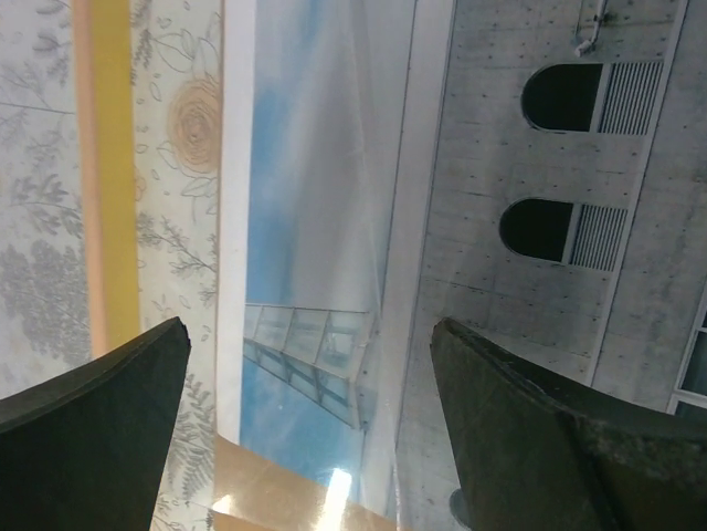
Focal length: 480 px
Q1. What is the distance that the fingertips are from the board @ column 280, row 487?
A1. Close to 4.0 inches.

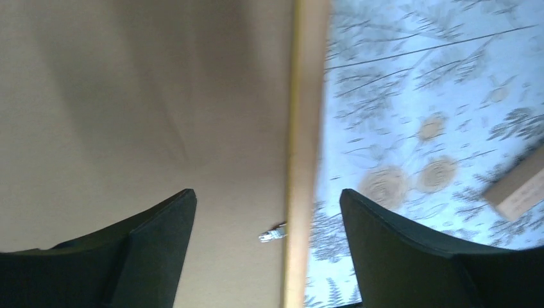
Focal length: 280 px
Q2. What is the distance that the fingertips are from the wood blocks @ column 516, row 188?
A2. Close to 7.1 inches.

